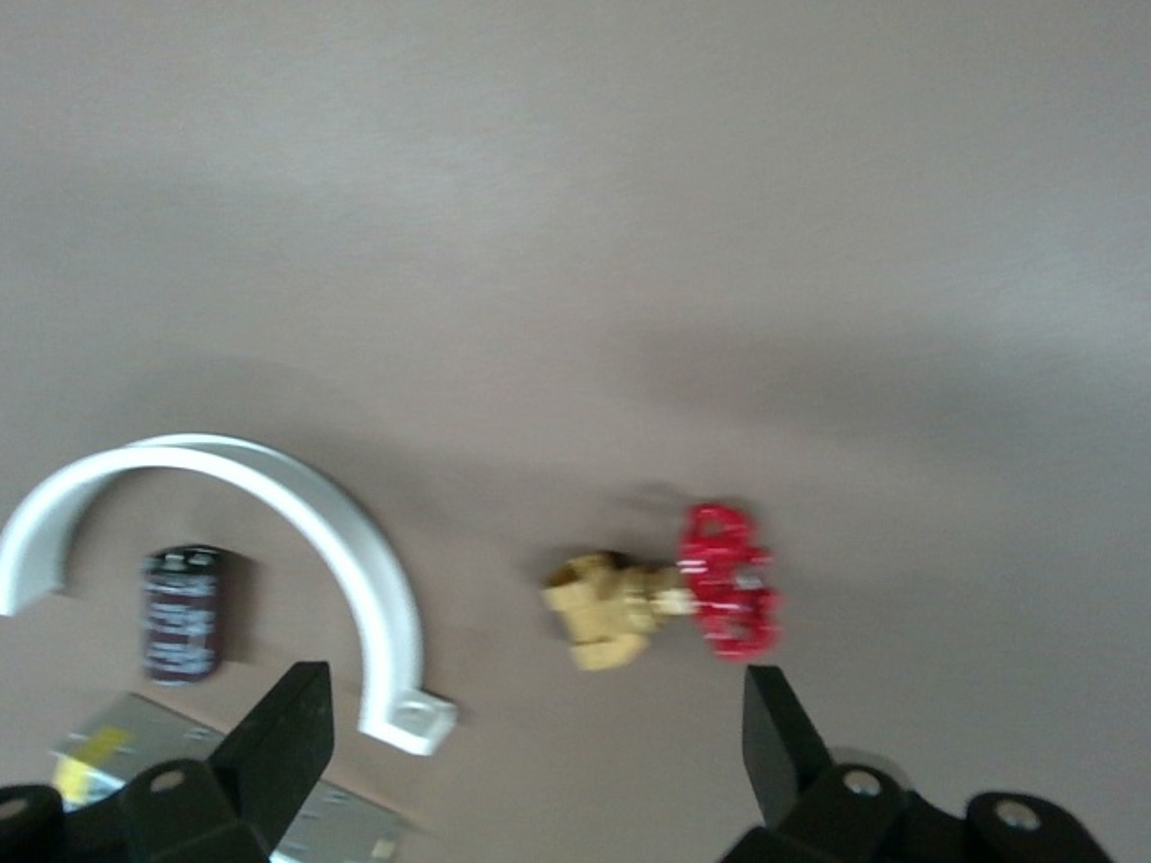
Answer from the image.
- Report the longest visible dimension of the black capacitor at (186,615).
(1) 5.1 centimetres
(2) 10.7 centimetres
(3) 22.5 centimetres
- 1
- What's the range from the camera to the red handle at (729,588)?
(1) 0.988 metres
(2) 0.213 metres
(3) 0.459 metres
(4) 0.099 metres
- 2
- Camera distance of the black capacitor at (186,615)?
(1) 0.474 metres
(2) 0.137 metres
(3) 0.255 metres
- 3
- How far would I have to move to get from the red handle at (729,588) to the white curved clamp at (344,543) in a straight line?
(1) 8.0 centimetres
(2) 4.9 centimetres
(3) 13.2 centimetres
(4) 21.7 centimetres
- 3
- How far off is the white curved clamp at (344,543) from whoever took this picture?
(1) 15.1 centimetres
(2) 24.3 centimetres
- 2
